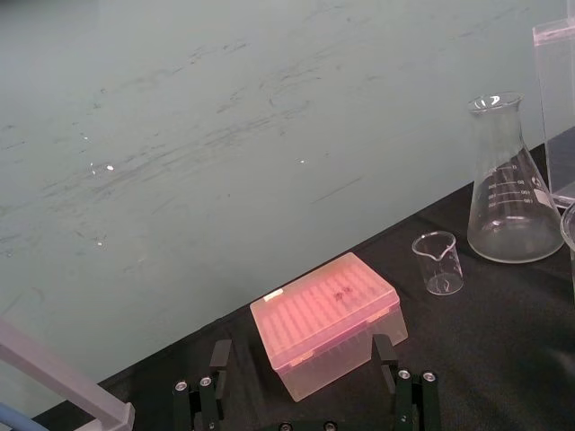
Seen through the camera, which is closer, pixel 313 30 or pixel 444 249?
pixel 444 249

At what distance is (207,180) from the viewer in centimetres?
61.2

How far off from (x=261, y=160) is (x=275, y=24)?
0.222m

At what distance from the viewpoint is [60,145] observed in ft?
1.735

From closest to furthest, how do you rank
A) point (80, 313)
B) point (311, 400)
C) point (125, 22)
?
point (311, 400)
point (125, 22)
point (80, 313)

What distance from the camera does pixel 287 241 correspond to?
2.280 ft

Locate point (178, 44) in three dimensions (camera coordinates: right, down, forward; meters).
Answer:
(-0.171, -0.261, 0.539)

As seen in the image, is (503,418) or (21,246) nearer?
(503,418)

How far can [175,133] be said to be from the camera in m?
0.574

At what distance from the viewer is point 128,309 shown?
63.8cm

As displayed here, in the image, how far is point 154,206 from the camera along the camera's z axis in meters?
0.597

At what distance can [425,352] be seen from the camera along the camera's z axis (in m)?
0.291

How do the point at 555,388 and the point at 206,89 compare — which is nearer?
the point at 555,388

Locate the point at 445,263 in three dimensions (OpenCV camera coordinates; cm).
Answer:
(14.0, 4.3, 32.1)

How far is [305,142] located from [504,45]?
469 millimetres

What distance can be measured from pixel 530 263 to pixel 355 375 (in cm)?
18.7

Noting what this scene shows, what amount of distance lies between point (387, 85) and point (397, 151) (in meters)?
0.129

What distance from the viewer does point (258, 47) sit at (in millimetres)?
577

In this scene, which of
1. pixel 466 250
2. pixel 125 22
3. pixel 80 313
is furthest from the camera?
pixel 80 313

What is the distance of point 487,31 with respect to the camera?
27.51 inches

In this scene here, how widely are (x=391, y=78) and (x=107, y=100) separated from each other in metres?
0.490

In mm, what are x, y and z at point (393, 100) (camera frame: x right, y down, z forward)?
(196, -221, 680)
